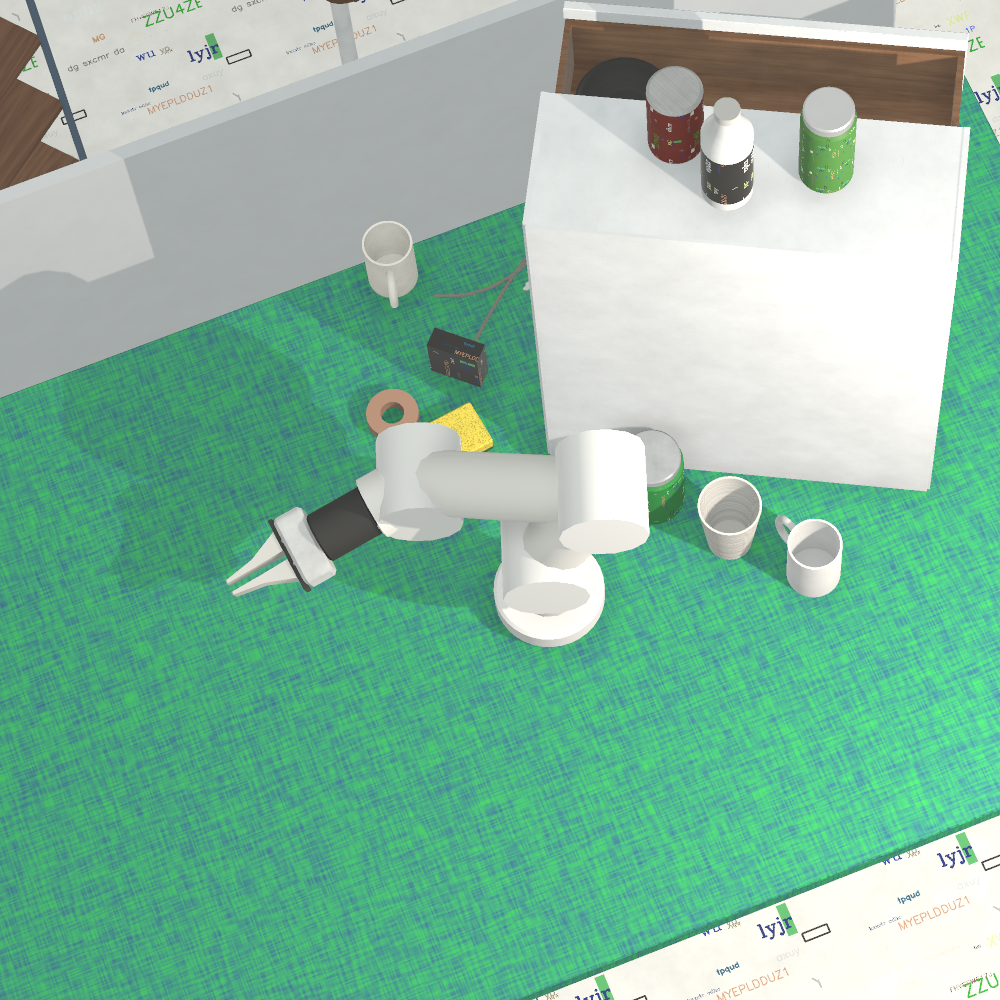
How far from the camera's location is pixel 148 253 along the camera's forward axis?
5.144m

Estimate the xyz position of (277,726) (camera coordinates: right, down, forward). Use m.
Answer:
(-0.288, 0.293, 4.742)

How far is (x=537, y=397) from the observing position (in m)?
4.905

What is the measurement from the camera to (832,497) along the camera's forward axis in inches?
189.91

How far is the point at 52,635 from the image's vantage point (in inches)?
189.38

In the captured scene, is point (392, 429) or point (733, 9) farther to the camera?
point (733, 9)

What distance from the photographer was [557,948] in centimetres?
460.3

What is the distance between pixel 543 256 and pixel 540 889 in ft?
2.750

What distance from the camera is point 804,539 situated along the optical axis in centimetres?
476.0

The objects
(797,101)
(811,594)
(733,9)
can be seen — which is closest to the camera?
(797,101)

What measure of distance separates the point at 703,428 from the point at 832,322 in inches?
14.91

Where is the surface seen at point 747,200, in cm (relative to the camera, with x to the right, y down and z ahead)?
(28.8, -34.8, 426.0)

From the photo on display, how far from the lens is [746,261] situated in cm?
427.4

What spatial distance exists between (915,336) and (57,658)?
1218mm

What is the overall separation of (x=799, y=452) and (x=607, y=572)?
0.297 meters

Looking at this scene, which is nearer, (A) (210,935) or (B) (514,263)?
(A) (210,935)

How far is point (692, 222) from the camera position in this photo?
4.256m

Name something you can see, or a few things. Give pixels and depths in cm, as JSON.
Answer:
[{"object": "mug", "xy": [390, 260], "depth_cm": 499.5}, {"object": "can", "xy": [674, 114], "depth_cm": 417.8}]
